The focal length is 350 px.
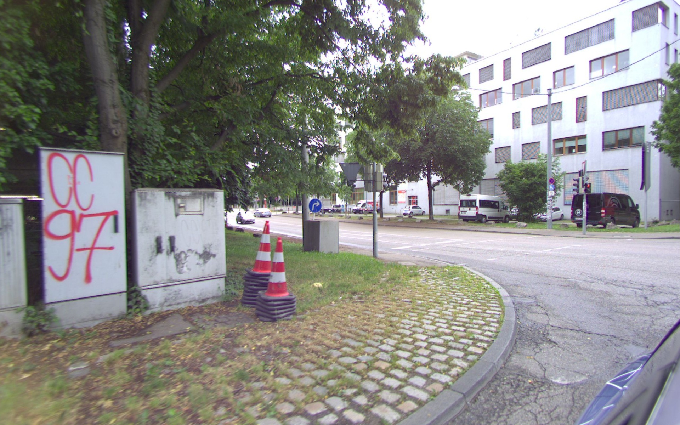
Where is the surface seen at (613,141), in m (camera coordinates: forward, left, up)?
(36.52, -28.90, 6.66)

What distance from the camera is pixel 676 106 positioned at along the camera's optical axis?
2413 cm

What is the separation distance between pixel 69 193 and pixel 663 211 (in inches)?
1693

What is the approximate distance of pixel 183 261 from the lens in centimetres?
475

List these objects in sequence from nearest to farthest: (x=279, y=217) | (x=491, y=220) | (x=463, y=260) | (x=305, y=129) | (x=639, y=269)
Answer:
(x=305, y=129) < (x=639, y=269) < (x=463, y=260) < (x=491, y=220) < (x=279, y=217)

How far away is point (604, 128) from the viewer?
35591mm

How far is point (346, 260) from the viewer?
999cm

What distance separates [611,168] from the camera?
3521 centimetres

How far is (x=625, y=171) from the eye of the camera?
3421 centimetres

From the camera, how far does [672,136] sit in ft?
88.4

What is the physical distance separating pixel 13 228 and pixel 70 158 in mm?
1297

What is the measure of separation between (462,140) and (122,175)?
2902cm

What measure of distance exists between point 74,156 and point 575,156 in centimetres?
4475

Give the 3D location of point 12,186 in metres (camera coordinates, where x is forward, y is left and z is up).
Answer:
(4.57, 4.19, 0.27)

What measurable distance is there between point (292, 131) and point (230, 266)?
132 inches

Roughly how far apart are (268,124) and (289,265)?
3.41m

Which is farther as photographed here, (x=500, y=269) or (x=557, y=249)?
(x=557, y=249)

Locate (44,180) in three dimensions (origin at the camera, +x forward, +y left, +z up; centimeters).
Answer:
(384, 318, 29)

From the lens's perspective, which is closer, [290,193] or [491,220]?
[290,193]

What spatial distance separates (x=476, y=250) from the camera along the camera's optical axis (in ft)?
45.4

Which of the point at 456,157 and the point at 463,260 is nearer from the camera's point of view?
the point at 463,260

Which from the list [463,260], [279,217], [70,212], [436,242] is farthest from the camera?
[279,217]

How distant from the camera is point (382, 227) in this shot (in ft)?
99.5
